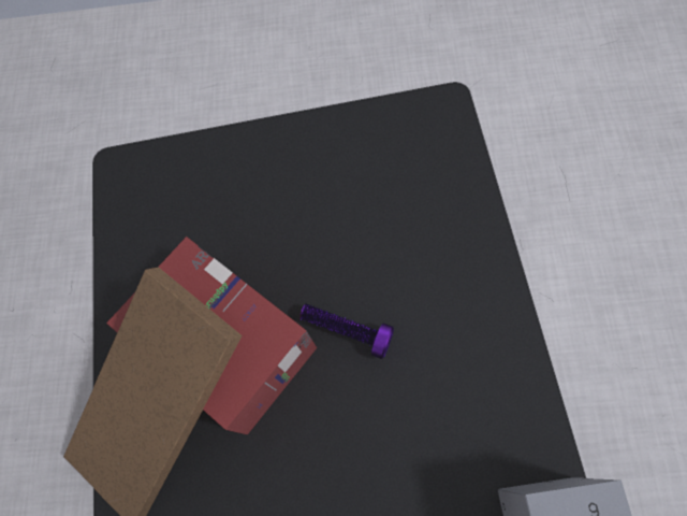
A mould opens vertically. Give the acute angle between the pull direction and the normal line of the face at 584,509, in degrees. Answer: 0
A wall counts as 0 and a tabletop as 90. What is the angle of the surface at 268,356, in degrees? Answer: 90
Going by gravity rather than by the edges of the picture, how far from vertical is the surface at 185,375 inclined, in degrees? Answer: 56
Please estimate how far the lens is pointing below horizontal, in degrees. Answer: 69
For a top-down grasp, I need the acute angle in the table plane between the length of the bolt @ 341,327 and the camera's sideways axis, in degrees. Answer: 22
